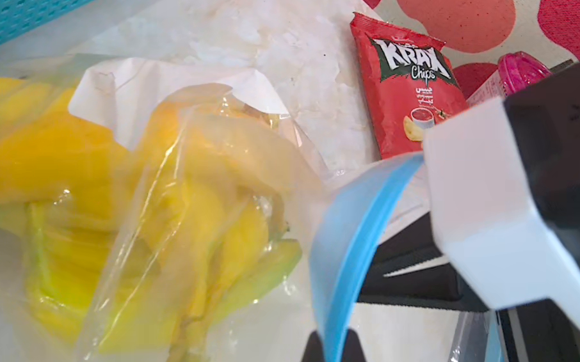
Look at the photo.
**Question:** Which is farther from the spot the photo was taken from, pixel x=213, y=18 or pixel x=547, y=36?
**Answer:** Pixel x=547, y=36

**Question:** Is it more than 36 centimetres from the camera to pixel x=541, y=61?
**Answer:** Yes

**Question:** Which of these two is further from the camera: pixel x=538, y=18, pixel x=443, y=242?
**Answer:** Pixel x=538, y=18

**Question:** Which has more distance from the camera: pixel x=434, y=2 or pixel x=389, y=91?
**Answer:** Pixel x=434, y=2

**Question:** Can you measure pixel x=443, y=242 to pixel x=213, y=18 (cm)? Round it. Say it as you would aloud.
**Answer:** Forty-two centimetres

